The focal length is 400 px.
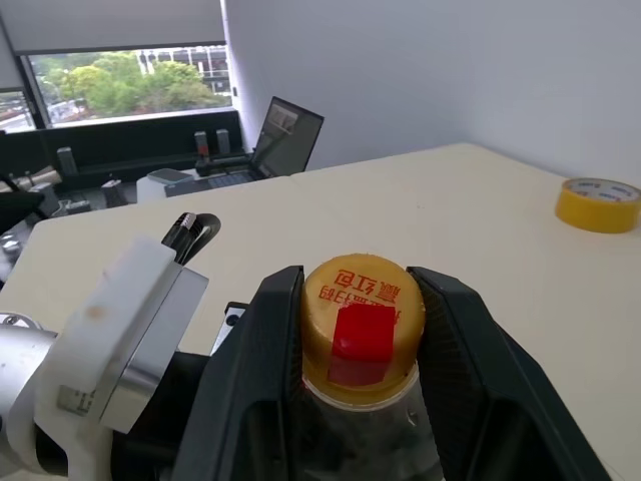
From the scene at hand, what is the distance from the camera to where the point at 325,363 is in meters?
0.080

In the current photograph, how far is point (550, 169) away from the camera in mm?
646

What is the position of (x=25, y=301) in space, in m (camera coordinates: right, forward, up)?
(-0.292, 0.394, -0.061)

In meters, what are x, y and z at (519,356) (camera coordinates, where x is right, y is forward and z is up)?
(0.036, 0.068, -0.020)

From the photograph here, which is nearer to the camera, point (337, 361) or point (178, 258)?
point (337, 361)

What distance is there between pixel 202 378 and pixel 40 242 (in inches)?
22.20

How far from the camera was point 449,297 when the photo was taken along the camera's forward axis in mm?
80

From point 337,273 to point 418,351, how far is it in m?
0.025

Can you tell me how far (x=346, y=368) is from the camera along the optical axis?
78 mm

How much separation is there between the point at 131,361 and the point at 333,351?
5.2cm

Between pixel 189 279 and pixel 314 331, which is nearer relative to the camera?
pixel 314 331

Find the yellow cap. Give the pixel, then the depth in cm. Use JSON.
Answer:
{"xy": [363, 322], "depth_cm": 7.8}

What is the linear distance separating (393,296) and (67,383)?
0.077 metres

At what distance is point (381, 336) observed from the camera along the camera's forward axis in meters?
0.076

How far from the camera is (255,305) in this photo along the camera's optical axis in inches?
3.02

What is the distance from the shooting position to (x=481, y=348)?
6.6cm

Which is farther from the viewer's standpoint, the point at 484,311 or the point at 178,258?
the point at 178,258

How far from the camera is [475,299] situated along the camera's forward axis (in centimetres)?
8.2
